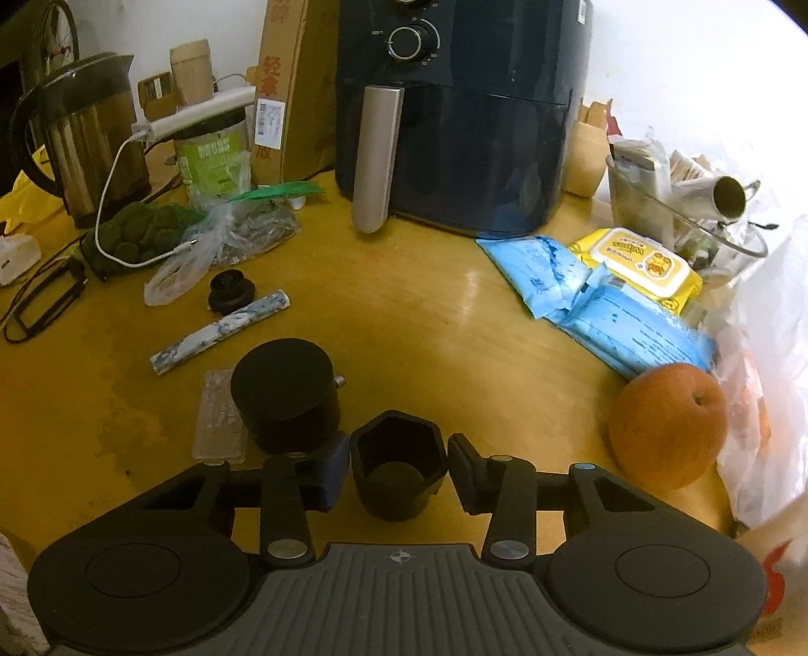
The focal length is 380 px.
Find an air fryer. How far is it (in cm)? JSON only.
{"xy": [455, 126], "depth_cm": 28.8}
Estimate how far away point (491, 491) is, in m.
0.10
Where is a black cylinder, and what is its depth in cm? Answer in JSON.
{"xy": [286, 394], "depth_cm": 18.6}
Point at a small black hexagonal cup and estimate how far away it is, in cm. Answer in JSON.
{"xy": [398, 454], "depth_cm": 19.2}
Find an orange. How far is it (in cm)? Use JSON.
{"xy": [667, 424], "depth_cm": 16.5}
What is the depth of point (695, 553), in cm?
4.3
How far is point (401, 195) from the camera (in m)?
0.36
